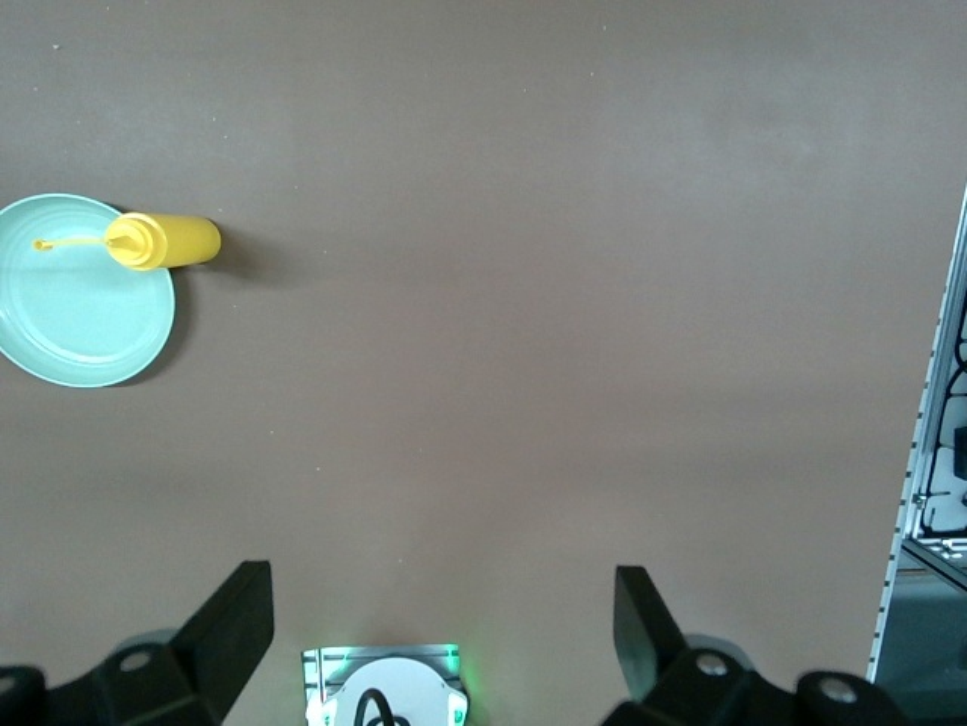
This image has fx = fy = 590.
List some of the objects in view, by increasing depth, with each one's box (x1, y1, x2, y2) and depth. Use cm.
yellow squeeze bottle: [104, 212, 221, 271], 46.8 cm
turquoise plate: [0, 194, 175, 387], 61.6 cm

